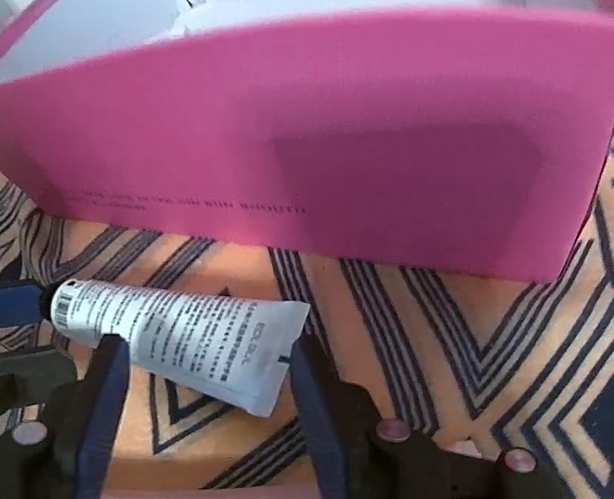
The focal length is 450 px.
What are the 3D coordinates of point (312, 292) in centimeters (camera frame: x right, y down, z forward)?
(0.2, 1.7, 17.5)

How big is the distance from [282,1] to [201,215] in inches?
8.67

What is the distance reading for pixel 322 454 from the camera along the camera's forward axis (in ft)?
0.282

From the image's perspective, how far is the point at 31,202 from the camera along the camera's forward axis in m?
0.261

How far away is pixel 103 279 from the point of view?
8.13 inches

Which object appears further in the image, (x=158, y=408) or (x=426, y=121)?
(x=158, y=408)

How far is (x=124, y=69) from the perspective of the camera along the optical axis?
0.384ft

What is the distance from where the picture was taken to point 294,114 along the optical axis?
118mm

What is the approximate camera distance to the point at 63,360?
0.114m

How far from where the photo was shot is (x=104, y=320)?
13.6 centimetres

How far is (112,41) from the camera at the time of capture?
288 millimetres

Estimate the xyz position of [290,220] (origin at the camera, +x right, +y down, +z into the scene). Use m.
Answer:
(-0.006, -0.011, 0.168)

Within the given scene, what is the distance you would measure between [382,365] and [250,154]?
0.083 m

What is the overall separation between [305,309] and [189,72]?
2.98 inches

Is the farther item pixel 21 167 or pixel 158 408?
pixel 21 167

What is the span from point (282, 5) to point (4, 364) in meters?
0.309

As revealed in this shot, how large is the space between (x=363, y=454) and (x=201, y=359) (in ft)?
0.217

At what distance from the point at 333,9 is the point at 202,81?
216 mm

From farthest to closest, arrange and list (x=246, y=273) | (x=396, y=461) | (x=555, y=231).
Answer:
(x=246, y=273), (x=555, y=231), (x=396, y=461)

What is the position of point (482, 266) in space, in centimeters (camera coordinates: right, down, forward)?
(6.4, 0.6, 15.4)

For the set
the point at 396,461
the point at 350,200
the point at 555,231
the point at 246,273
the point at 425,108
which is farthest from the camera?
the point at 246,273

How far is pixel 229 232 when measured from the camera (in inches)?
7.55

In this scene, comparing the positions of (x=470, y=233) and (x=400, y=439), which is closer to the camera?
(x=400, y=439)
